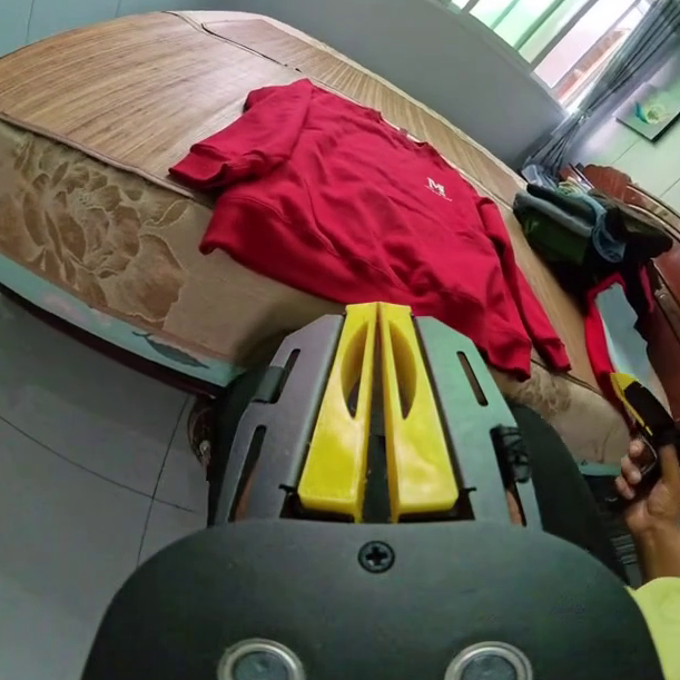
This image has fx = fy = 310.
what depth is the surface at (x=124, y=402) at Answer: The z-distance from the camera to the surface at (x=124, y=402) is 0.603 metres.
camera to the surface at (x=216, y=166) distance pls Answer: Along the camera's viewing axis, the surface at (x=216, y=166) is 0.318 metres out.
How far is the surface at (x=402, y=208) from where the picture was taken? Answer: Relative to the camera, the surface at (x=402, y=208) sits at a depth of 0.504 metres.
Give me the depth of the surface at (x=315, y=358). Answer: The image puts the surface at (x=315, y=358) at a depth of 0.097 metres.
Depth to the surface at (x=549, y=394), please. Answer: The surface at (x=549, y=394) appears at a camera distance of 0.469 metres.
